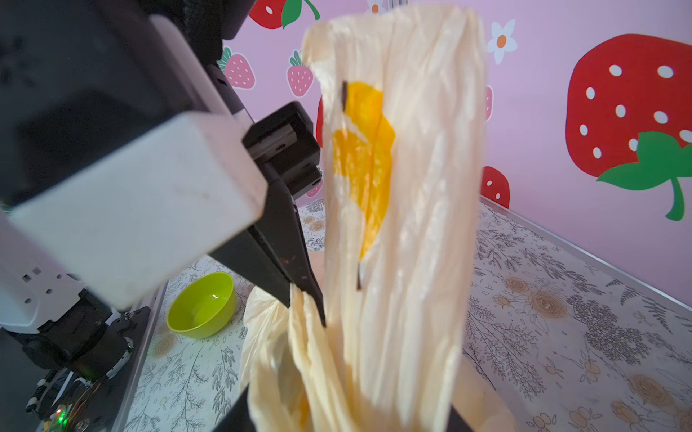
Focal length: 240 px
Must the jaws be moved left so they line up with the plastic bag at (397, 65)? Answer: no
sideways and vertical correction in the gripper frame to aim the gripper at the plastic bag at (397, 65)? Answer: 0.6 inches right; 3.6 inches up
